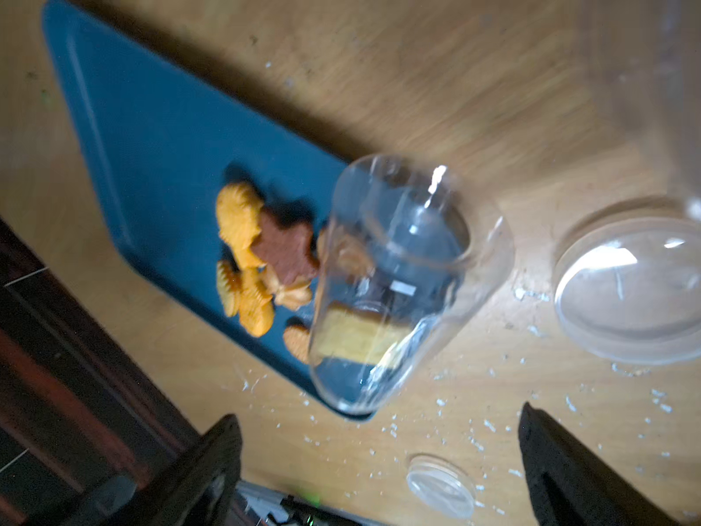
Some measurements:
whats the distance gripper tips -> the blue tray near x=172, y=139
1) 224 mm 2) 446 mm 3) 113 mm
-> 1
